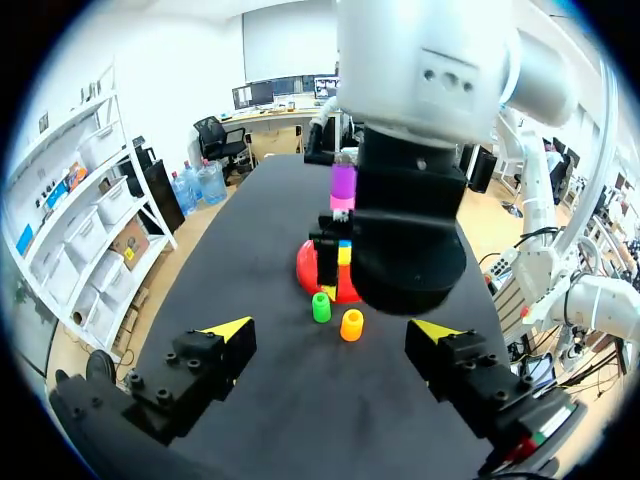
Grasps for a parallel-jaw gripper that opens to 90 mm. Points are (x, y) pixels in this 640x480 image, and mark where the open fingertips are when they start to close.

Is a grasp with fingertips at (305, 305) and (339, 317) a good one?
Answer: Yes

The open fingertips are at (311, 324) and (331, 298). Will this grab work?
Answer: No

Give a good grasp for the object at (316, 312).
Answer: [[306, 302], [337, 319]]

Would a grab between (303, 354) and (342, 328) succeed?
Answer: No

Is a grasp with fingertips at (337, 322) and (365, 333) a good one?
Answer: Yes

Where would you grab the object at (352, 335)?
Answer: [[334, 325], [367, 330]]

